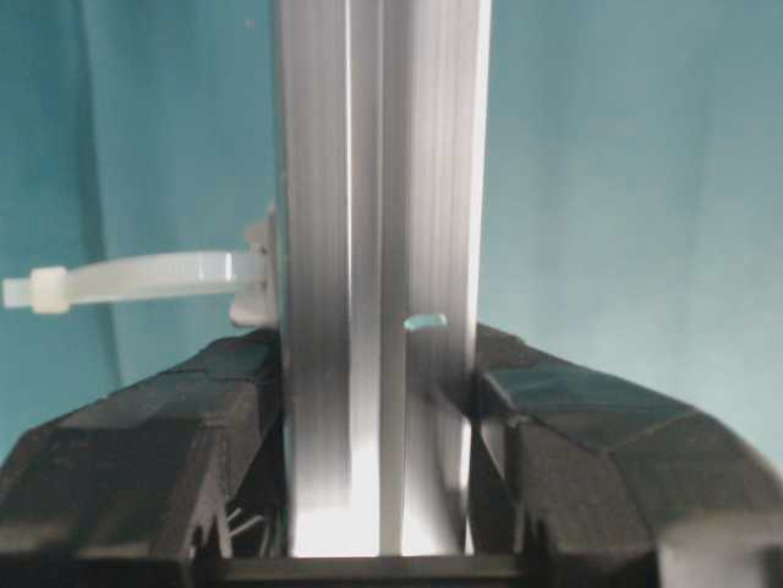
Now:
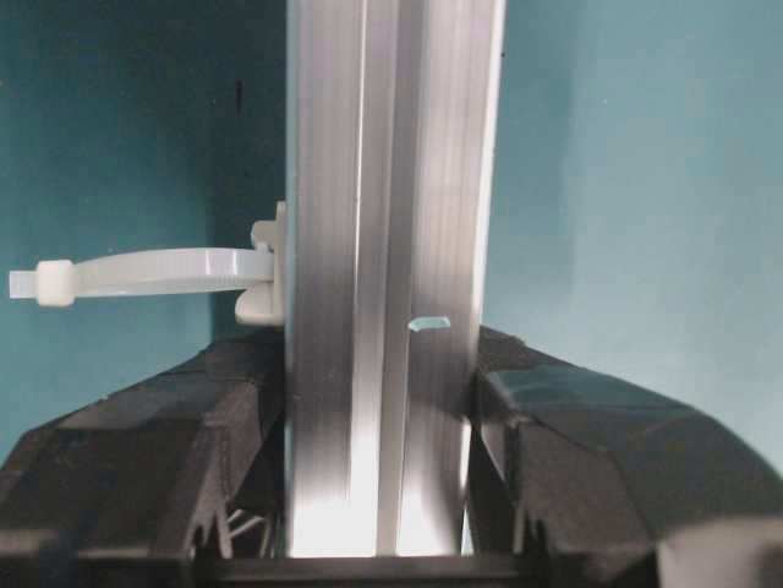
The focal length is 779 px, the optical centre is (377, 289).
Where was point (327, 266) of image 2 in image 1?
moved
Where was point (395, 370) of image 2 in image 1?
moved
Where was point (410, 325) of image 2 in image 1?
moved
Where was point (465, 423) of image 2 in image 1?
moved
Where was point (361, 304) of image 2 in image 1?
moved
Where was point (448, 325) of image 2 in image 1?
moved
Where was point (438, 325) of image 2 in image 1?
moved
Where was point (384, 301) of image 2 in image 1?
moved
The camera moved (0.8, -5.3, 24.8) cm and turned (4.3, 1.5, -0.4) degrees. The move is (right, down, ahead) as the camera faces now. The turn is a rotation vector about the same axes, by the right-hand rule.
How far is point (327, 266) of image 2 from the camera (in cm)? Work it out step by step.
In image 1: it moved, so can't triangulate
Estimated depth ≈ 11.3 cm
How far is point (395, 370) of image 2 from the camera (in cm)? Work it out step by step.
In image 1: it moved, so can't triangulate
Estimated depth ≈ 11.7 cm
